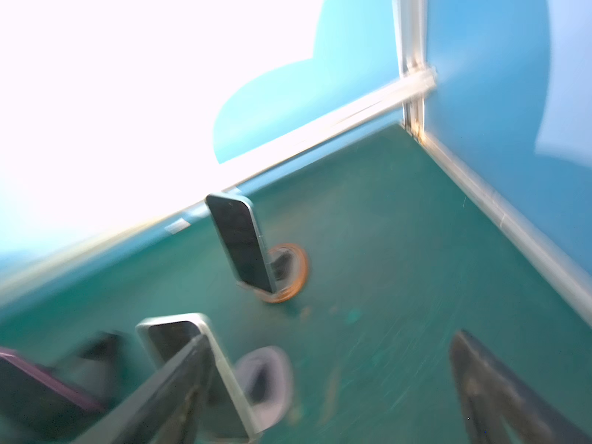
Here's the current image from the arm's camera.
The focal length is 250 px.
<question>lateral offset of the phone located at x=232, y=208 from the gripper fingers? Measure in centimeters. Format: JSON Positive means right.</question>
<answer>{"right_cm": -10.3}</answer>
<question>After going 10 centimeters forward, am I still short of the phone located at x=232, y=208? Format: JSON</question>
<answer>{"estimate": true}</answer>
